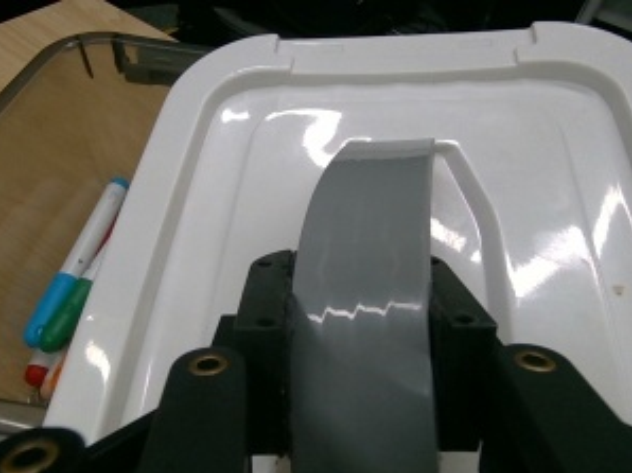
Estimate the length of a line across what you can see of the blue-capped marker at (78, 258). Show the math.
Actual size: about 12.9 cm
Endpoints: (28, 345), (124, 180)
Size in pixels = sqrt((124 - 28)^2 + (345 - 180)^2) = 191 px
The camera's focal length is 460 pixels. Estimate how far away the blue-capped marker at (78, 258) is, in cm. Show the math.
Depth = focal length * actual size / size in pixels = 460 * 12.9 / 191 = 31.1 cm
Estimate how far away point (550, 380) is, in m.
0.064
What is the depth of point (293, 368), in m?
0.076
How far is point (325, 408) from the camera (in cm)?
7.3
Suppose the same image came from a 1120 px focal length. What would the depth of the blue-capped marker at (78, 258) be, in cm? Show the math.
Depth = focal length * actual size / size in pixels = 1120 * 12.9 / 191 = 75.6 cm
